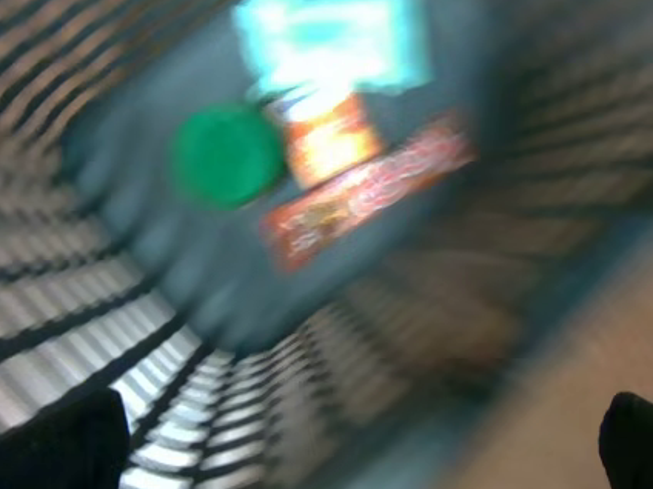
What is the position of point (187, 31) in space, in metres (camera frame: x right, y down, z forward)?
(-0.106, -0.164, 0.389)

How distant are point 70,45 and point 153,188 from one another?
12.0cm

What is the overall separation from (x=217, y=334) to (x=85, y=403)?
0.321 meters

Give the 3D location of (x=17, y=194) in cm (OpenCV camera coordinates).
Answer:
(-18.9, -3.1, 31.9)

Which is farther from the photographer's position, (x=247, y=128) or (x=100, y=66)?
(x=100, y=66)

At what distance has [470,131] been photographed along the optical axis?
0.416 meters

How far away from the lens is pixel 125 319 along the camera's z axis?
1.071ft

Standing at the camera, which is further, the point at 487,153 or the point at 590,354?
the point at 590,354

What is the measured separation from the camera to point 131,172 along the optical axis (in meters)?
0.401

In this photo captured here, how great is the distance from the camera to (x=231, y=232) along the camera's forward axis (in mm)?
406

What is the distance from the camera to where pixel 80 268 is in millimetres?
325

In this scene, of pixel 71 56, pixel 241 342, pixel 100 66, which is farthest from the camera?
pixel 241 342

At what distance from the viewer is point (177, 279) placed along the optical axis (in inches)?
15.83

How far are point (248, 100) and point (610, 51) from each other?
0.868 ft

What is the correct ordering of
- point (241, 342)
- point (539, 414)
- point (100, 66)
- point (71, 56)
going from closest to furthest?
1. point (71, 56)
2. point (100, 66)
3. point (241, 342)
4. point (539, 414)

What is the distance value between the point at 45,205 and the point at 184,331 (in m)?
0.129

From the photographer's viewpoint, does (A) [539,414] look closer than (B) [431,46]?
No

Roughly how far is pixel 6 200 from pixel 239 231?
157 millimetres

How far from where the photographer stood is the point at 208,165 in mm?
321

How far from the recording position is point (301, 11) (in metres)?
0.410

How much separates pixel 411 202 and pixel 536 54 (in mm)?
150

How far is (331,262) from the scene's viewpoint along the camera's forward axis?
405mm

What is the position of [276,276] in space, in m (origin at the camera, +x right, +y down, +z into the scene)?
(-0.039, 0.025, 0.407)
